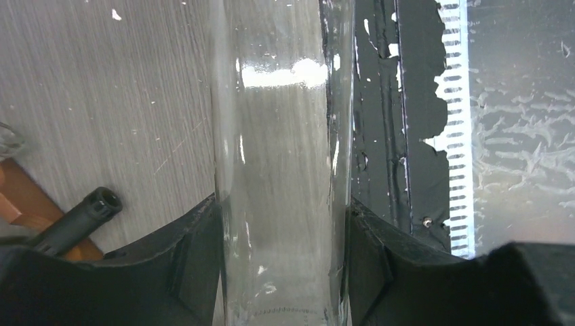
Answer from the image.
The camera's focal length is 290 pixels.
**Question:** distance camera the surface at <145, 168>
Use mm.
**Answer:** 287 mm or so.

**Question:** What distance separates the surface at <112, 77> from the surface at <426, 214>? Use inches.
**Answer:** Looks like 13.3 in.

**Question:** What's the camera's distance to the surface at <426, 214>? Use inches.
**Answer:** Close to 11.9 in.

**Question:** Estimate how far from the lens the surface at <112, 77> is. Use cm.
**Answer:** The camera is 27.3 cm from the surface at <112, 77>.

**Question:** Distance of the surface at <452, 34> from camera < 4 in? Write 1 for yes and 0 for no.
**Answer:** 0

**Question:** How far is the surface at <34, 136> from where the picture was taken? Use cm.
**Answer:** It's roughly 27.8 cm from the lens.

